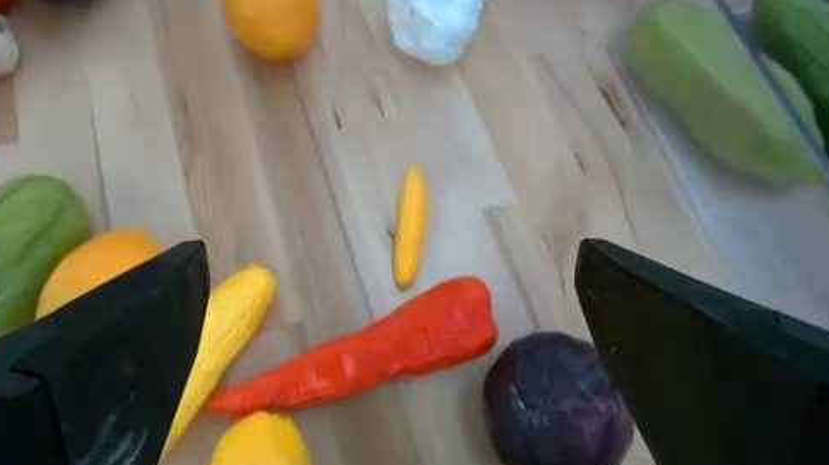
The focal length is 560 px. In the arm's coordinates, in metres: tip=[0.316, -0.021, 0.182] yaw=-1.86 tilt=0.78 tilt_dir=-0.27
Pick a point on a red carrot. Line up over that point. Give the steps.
Red carrot: pixel (361, 351)
Going straight down, the gripper lands at: (368, 354)
Error right in the image ≈ -0.002 m
Error up in the image ≈ 0.001 m
Image right, in the arm's axes = (cos(yaw), sin(yaw)) = (cos(-1.86), sin(-1.86)) = (-0.285, -0.958)
Image up, in the arm's axes = (-sin(yaw), cos(yaw)) = (0.958, -0.285)
Move = error right × image right + error up × image up = -0.002 × (-0.285, -0.958) + 0.001 × (0.958, -0.285) = (0.002, 0.002) m
Goal = tip + move = (0.316, -0.021) + (0.002, 0.002) = (0.318, -0.019) m
Length of the move = √(0.002² + 0.002²) = 0.003 m
Lined up already (within 0.02 m)? 0.003 < 0.02, so yes
